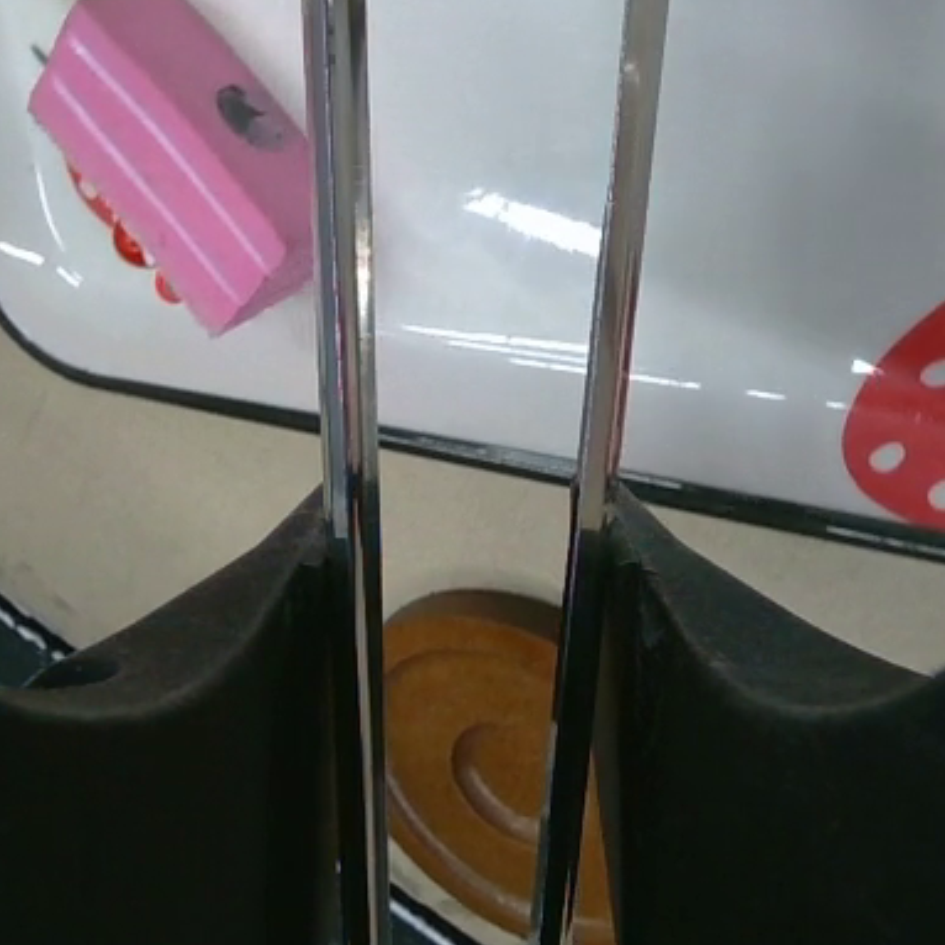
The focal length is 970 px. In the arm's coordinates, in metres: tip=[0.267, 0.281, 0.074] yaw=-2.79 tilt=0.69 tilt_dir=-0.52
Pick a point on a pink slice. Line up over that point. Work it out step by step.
Pink slice: pixel (154, 149)
Spot straight below the gripper: (603, 369)
Gap right in the image ~ -0.086 m
Gap up in the image ~ 0.042 m
Image right, in the arm's axes = (cos(yaw), sin(yaw)) = (cos(-2.79), sin(-2.79)) = (-0.939, -0.344)
Image up, in the arm's axes = (-sin(yaw), cos(yaw)) = (0.344, -0.939)
Move = gap right * image right + gap up * image up = -0.086 * (-0.939, -0.344) + 0.042 * (0.344, -0.939) = (0.095, -0.010) m
New position = tip + move = (0.267, 0.281) + (0.095, -0.010) = (0.362, 0.271) m
Distance to move = sqrt(0.095**2 + (-0.010)**2) = 0.096 m
Lined up to begin with (within 0.02 m)? 0.096 >= 0.02, so no
